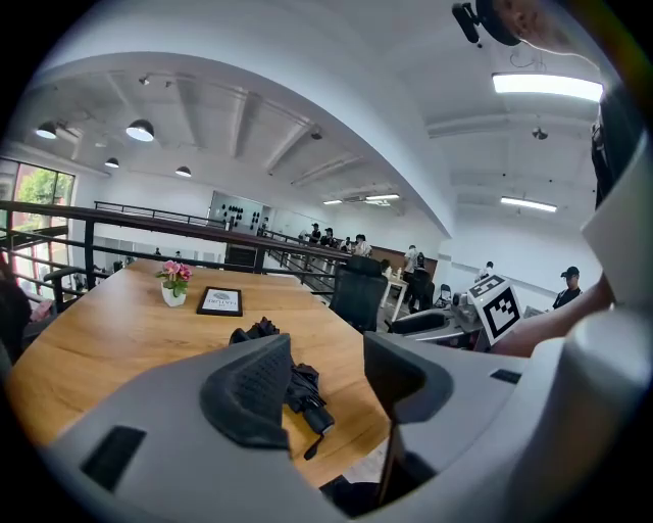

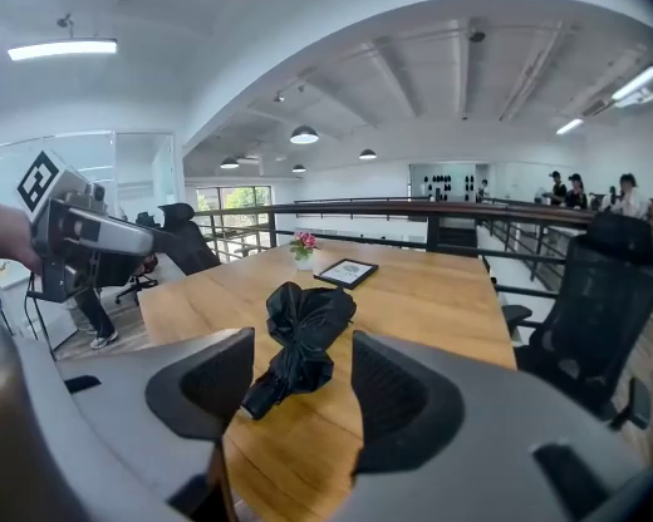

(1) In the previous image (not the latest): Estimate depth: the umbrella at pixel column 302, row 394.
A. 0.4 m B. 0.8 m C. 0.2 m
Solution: C
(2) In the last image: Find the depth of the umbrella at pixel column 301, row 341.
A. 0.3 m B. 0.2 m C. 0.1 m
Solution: A
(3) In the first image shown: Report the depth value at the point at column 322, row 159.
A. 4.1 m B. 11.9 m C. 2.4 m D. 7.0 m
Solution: A
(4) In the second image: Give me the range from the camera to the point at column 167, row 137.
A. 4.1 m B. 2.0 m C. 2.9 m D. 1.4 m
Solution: B
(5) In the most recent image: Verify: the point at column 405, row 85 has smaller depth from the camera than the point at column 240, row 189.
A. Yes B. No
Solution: A
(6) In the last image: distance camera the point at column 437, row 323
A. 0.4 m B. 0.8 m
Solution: A
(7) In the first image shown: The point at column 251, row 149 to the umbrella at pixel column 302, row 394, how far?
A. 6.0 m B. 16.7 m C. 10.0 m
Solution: A
